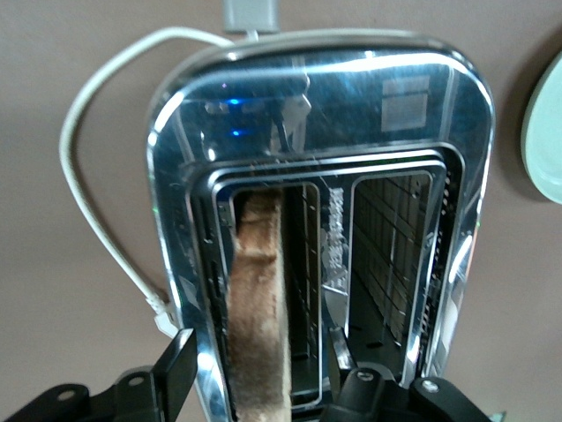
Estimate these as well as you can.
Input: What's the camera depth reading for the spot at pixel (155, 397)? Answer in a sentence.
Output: The estimated depth of the spot at pixel (155, 397) from the camera is 104 millimeters.
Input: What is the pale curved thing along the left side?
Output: A white cord.
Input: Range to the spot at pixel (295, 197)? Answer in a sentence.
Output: The spot at pixel (295, 197) has a depth from the camera of 164 millimeters.
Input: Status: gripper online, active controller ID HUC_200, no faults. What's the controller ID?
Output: HUC_200
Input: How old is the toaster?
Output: Can't tell from the photo.
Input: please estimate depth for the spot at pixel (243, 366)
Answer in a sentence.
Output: The spot at pixel (243, 366) has a depth from the camera of 120 millimeters.
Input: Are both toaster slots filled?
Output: No, only one is.
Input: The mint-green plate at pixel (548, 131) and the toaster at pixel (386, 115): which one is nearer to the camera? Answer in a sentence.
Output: For the mint-green plate at pixel (548, 131) versus the toaster at pixel (386, 115), closer to the camera is the toaster.
